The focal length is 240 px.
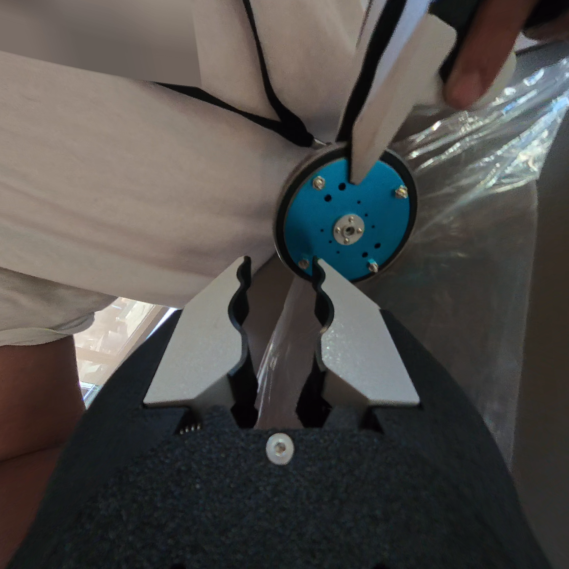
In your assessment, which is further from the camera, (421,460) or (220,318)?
(220,318)

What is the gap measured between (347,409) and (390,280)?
0.429ft

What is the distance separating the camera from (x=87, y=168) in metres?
0.188

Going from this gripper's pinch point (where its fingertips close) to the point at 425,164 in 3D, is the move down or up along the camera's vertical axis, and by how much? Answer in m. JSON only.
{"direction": "up", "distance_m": 0.084}

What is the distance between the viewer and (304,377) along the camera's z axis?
18.4 cm

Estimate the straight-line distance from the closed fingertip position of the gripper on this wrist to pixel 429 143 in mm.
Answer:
170

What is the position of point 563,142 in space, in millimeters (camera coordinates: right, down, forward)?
(156, -80, 134)

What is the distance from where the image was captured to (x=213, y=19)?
17.6 cm

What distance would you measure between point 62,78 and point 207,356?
0.220 m

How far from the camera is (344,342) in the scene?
7.9 centimetres

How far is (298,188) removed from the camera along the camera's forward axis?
138 mm

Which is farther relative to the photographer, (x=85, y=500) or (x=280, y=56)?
(x=280, y=56)

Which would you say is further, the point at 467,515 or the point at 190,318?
the point at 190,318

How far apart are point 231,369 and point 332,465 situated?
3.6 centimetres

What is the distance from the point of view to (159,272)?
0.254 metres

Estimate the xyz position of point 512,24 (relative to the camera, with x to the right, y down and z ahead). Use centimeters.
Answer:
(8.4, -9.6, 8.8)

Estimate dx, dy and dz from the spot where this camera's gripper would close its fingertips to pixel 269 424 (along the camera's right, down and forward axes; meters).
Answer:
(-0.011, 0.125, 0.035)

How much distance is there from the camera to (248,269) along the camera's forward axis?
0.423ft

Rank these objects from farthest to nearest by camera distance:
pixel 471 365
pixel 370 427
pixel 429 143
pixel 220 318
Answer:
pixel 429 143
pixel 471 365
pixel 220 318
pixel 370 427

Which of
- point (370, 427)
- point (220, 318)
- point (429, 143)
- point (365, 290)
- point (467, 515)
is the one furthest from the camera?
point (429, 143)

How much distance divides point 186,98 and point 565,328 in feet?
0.915

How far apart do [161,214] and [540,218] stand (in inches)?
10.59

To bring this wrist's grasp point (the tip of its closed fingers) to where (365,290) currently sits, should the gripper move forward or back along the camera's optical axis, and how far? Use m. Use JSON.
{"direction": "forward", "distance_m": 0.030}

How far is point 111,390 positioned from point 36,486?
23.2 centimetres

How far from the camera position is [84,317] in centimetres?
25.6

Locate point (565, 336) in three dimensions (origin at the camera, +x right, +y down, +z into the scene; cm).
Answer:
(12.0, 2.2, 10.2)

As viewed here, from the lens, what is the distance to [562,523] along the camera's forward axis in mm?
83
